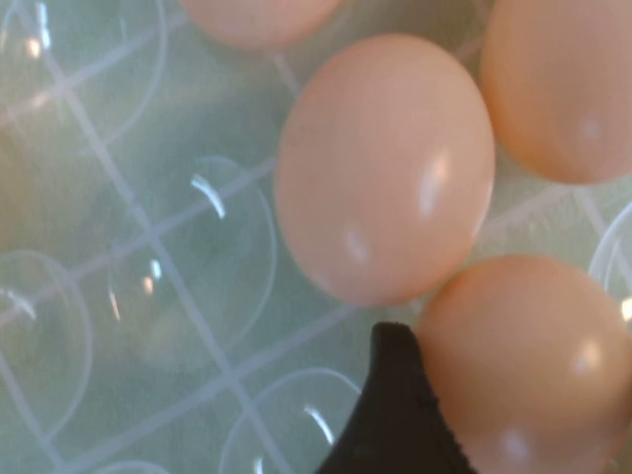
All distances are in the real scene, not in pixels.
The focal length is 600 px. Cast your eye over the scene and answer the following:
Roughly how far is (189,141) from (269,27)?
37 mm

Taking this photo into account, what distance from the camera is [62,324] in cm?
14.7

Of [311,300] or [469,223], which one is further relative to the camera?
[311,300]

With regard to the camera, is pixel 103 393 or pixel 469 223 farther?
pixel 103 393

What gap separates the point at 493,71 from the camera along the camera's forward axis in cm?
11.7

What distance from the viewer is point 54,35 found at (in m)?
0.147

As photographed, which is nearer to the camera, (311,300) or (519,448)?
(519,448)

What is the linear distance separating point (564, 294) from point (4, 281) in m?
0.127

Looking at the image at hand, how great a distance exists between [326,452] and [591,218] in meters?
0.084

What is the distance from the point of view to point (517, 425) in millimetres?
104

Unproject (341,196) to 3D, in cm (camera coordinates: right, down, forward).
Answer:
(0.4, -0.8, 10.7)

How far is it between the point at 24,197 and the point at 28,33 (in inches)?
1.57

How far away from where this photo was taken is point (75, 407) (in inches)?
5.78

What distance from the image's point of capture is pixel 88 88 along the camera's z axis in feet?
0.482

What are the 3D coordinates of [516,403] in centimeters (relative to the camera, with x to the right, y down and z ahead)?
(3.4, 2.8, 10.4)

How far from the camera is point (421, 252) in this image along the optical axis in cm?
10.7

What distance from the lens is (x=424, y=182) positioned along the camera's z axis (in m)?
0.104

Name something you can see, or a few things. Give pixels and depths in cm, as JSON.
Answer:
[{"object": "egg", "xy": [533, 366], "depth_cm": 10.4}]
